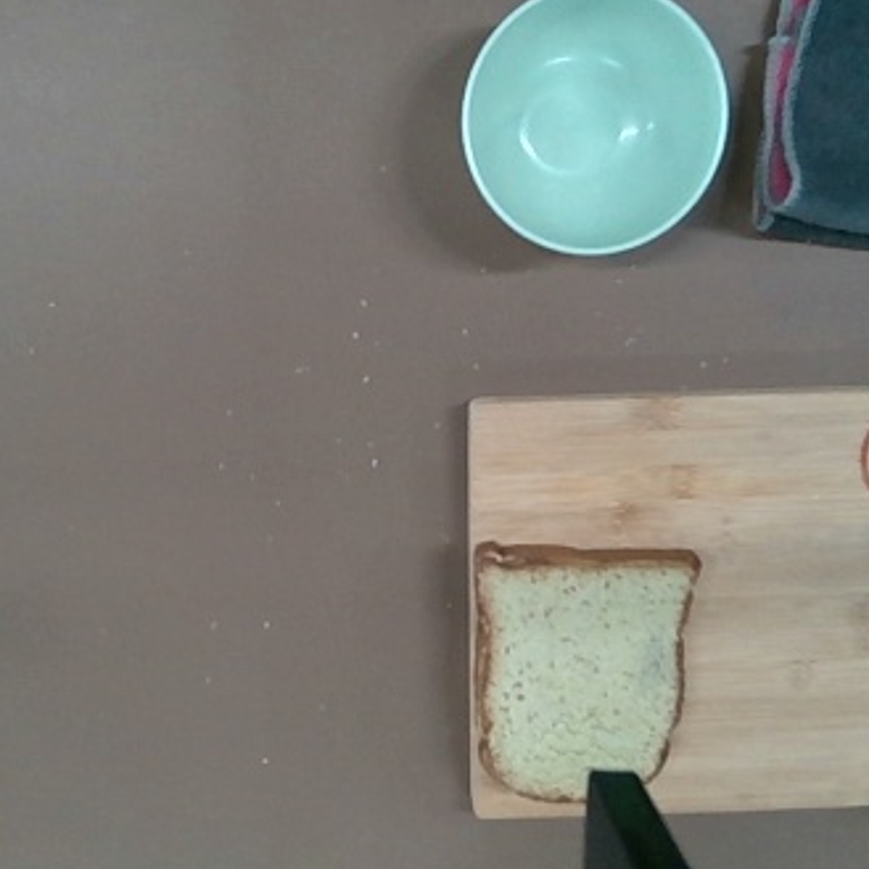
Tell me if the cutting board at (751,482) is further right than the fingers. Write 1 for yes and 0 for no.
1

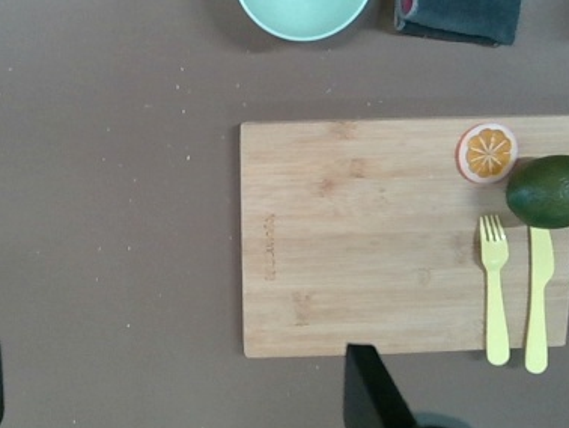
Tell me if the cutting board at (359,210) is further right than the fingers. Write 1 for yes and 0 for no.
1

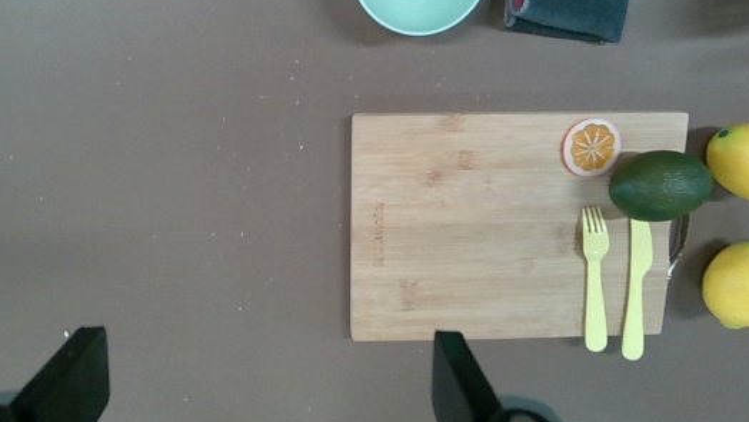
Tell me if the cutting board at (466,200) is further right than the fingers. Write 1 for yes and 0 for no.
1

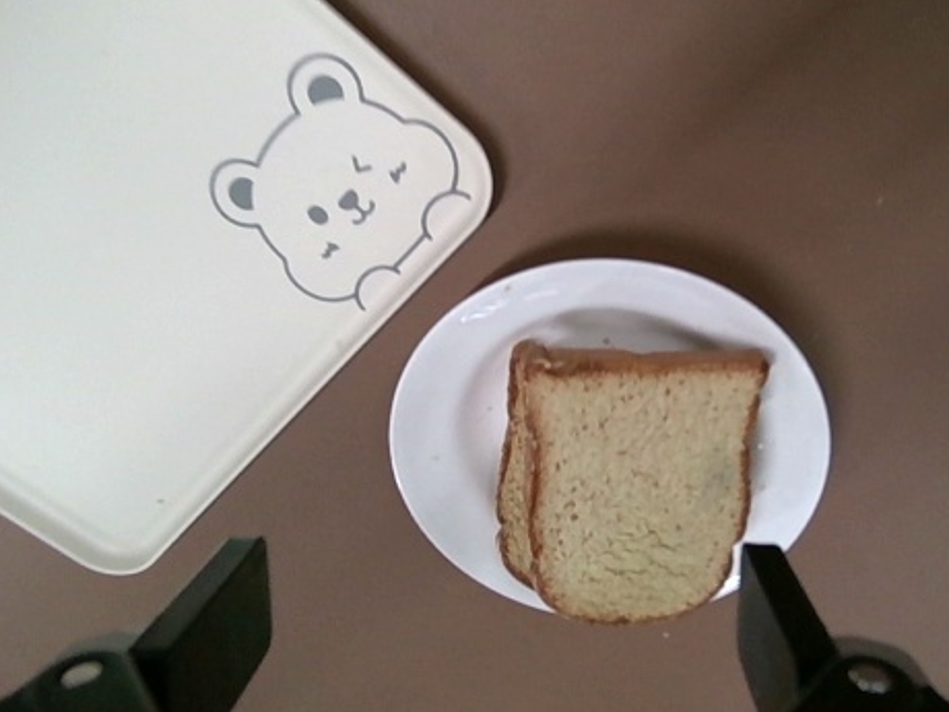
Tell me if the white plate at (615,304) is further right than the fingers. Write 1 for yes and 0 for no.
1

